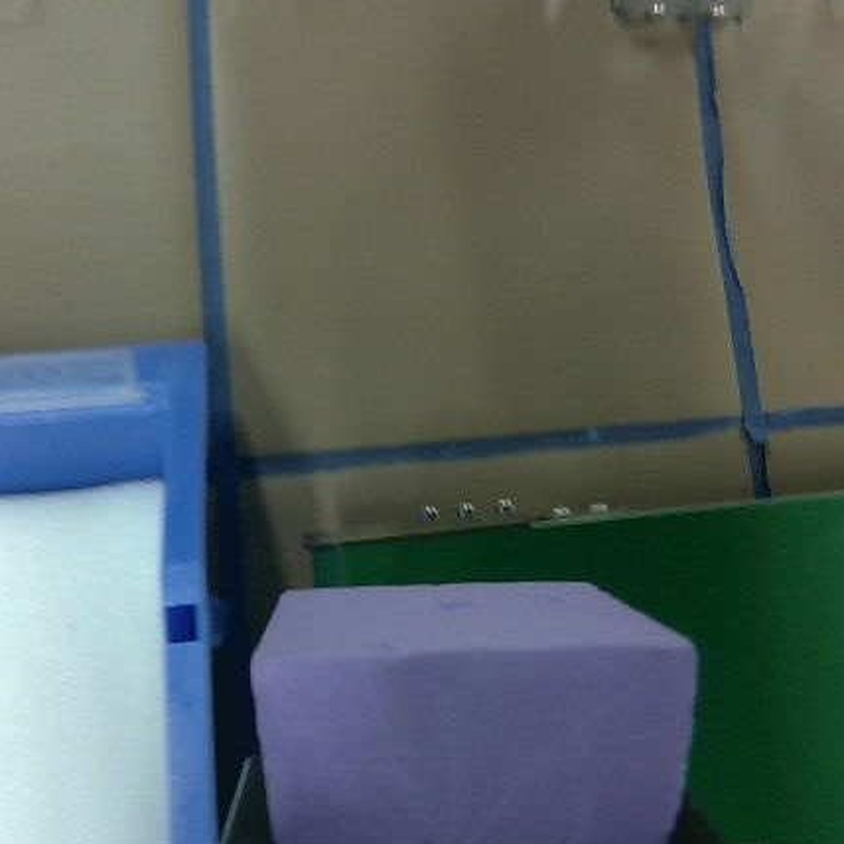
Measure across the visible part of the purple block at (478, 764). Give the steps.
True size ≈ 6.7 cm
Opposite edges: (263, 764), (687, 764)
Size in the image = 687 - 263 = 424 px
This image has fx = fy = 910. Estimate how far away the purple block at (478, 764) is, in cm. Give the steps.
Depth = focal length × true size / size in the image = 910 × 6.7 / 424 = 14.4 cm
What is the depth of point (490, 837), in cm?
14.9
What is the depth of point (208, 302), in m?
0.403
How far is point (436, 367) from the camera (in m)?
0.410
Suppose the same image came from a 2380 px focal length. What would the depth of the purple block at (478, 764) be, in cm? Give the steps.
Depth = focal length × true size / size in the image = 2380 × 6.7 / 424 = 37.6 cm
